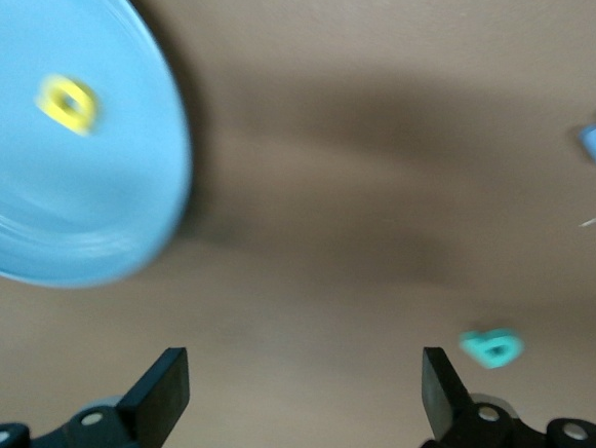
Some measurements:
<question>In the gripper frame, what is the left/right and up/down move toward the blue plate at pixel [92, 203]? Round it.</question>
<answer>13 cm to the left, 6 cm up</answer>
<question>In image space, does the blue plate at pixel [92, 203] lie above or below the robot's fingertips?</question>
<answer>above</answer>
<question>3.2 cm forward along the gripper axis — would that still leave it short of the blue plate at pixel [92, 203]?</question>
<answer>yes</answer>
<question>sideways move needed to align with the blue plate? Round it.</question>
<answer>13 cm to the left</answer>
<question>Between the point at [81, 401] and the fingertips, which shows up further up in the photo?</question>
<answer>the fingertips</answer>
